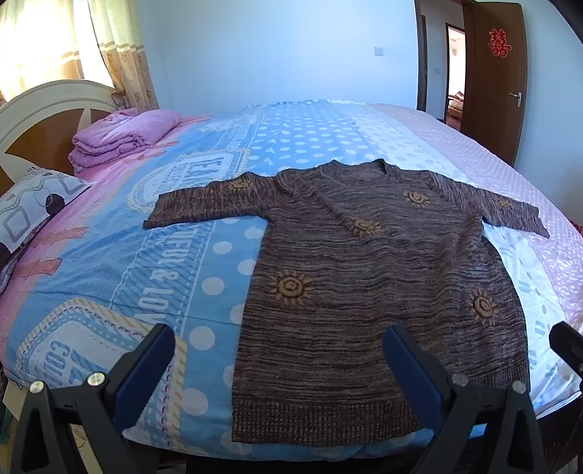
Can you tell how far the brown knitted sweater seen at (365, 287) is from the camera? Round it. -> Close to 11 in.
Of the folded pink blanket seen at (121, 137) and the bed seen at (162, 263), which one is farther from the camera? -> The folded pink blanket is deeper.
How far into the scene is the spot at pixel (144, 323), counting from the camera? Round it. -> Roughly 10 in from the viewpoint.
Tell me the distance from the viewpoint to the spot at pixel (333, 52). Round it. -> Estimated at 71 in.
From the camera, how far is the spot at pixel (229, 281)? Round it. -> Looks like 12 in.
